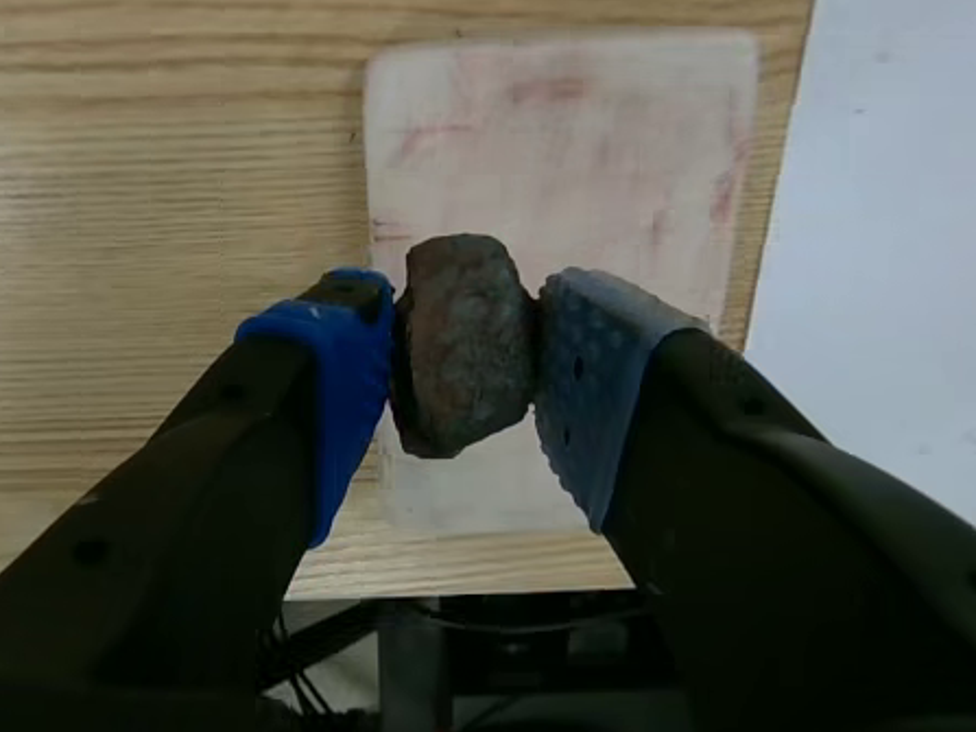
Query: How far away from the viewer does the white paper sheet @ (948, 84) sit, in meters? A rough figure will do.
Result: Approx. 0.15 m.
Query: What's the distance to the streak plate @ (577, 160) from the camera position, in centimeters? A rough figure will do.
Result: Approx. 14 cm.
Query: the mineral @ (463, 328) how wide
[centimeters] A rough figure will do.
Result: Approx. 2 cm.
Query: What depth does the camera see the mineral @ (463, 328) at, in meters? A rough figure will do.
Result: Approx. 0.13 m.
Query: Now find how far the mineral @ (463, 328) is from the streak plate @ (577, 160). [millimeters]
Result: Approx. 36 mm.
